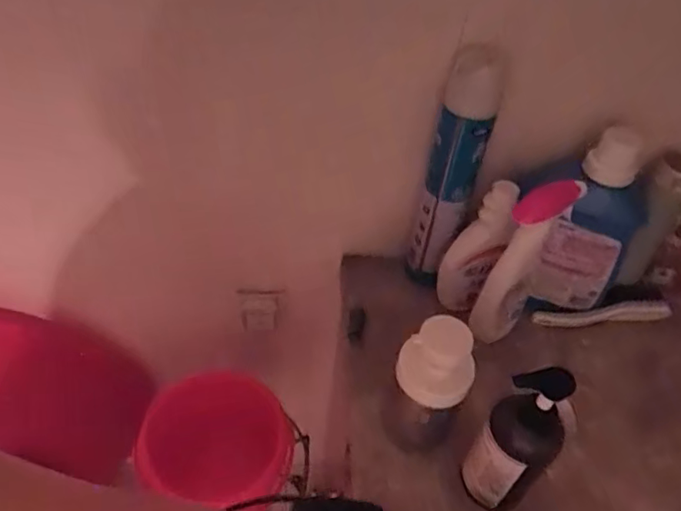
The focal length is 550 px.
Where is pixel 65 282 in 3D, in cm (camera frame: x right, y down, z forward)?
(-48.3, 4.7, 94.8)

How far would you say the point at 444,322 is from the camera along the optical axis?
1.849 feet

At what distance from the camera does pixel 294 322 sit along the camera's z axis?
3.228 ft

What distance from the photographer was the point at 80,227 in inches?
34.79

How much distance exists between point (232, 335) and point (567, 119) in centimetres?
65.1

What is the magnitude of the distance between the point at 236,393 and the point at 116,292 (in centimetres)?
30.8

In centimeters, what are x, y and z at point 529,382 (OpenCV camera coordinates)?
(16.4, 11.1, 47.9)

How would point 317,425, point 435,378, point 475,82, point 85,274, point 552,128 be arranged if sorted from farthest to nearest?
point 317,425, point 85,274, point 552,128, point 475,82, point 435,378

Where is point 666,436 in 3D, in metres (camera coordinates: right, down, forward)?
(0.408, 0.227, 0.692)

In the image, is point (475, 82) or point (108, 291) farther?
point (108, 291)

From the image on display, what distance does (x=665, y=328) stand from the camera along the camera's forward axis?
796mm

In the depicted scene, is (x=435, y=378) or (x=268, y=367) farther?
(x=268, y=367)

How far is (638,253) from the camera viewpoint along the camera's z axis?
785 millimetres

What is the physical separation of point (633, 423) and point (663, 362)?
0.388 ft

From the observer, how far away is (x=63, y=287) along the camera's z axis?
953 millimetres

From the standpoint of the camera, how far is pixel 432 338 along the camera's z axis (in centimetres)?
54.5

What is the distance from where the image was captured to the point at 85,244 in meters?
0.90

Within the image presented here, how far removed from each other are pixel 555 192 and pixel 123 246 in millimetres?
671

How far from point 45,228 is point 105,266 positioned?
0.361 feet

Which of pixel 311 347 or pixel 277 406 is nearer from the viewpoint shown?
pixel 277 406

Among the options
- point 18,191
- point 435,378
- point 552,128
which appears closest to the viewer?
point 435,378

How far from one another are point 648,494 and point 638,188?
36.3cm

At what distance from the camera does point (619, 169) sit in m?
0.67
